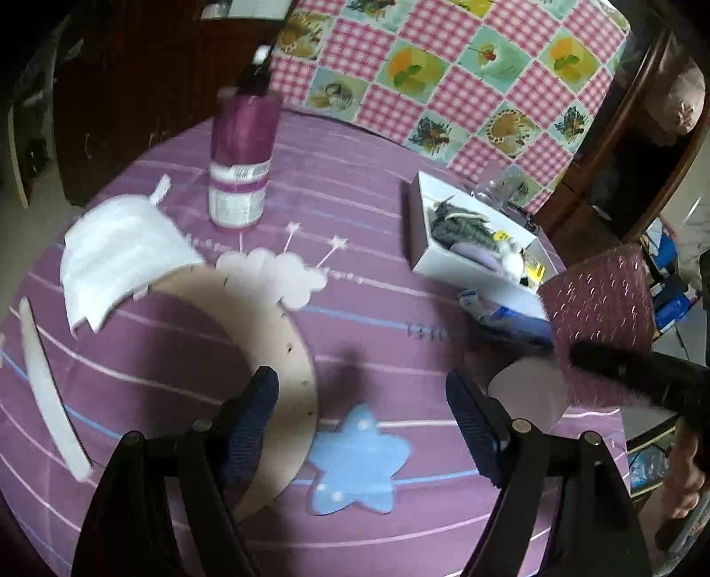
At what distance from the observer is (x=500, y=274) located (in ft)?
0.923

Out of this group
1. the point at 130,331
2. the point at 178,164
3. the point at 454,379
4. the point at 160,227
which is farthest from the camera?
the point at 178,164

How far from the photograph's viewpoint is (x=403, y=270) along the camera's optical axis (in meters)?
0.282

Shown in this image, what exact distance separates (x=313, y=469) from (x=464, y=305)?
22.3cm

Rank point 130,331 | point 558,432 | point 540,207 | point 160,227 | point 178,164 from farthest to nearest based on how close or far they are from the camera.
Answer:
point 540,207, point 178,164, point 558,432, point 160,227, point 130,331

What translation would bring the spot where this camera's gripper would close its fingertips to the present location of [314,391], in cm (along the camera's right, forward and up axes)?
(-3.1, 4.3, -2.8)

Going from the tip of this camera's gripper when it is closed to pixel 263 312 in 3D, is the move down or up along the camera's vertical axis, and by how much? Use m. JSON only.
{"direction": "up", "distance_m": 0.024}

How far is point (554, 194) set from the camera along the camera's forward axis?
1.902 feet

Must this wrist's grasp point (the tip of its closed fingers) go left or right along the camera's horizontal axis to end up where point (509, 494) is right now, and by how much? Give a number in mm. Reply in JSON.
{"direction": "right", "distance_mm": 35}

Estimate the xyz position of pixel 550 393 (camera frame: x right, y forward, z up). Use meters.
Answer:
(0.146, 0.164, -0.074)

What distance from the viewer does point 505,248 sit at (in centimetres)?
29.6

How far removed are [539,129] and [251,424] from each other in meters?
0.690

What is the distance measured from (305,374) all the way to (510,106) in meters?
0.616

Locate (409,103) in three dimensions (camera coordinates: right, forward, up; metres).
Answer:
(0.103, 0.464, 0.411)

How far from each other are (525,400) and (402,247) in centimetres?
20.9

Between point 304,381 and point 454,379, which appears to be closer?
point 454,379

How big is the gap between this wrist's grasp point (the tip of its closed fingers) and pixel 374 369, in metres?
0.073

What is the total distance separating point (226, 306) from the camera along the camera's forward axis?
0.187m

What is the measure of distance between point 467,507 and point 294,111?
0.713m

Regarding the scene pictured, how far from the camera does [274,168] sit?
12.82 inches

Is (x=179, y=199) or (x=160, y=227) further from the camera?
(x=179, y=199)

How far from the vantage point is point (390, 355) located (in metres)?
0.213

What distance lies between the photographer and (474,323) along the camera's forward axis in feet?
0.894

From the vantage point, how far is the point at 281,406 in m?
0.160

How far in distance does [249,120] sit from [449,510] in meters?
0.319

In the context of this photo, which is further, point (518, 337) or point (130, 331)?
point (518, 337)

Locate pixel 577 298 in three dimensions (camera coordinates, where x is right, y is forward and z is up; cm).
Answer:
(13.4, 12.9, 0.0)
